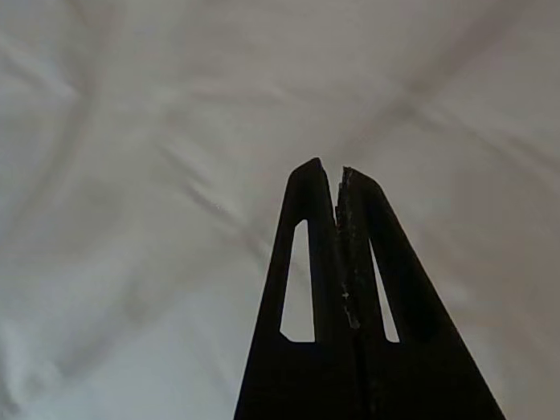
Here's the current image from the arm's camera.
The actual distance between the spot at pixel column 369, row 60 and the spot at pixel column 1, row 378 is close to 39 cm.
Of the spot at pixel column 94, row 48 and the spot at pixel column 133, row 286, the camera is farther from the spot at pixel column 94, row 48.
The spot at pixel column 369, row 60 sits 41 cm from the camera.
